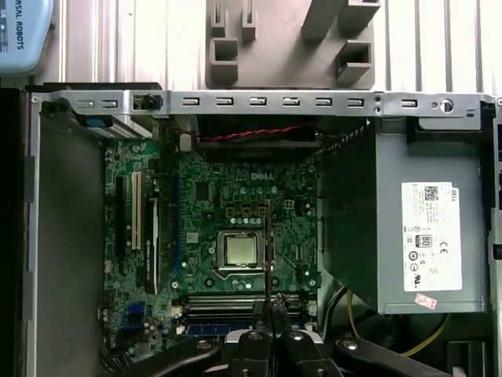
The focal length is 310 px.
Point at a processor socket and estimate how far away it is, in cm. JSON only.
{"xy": [239, 247], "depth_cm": 35.3}
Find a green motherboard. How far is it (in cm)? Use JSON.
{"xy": [185, 216], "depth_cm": 35.8}
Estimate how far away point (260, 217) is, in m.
0.359
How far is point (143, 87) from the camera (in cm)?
21.3
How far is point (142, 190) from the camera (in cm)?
34.3
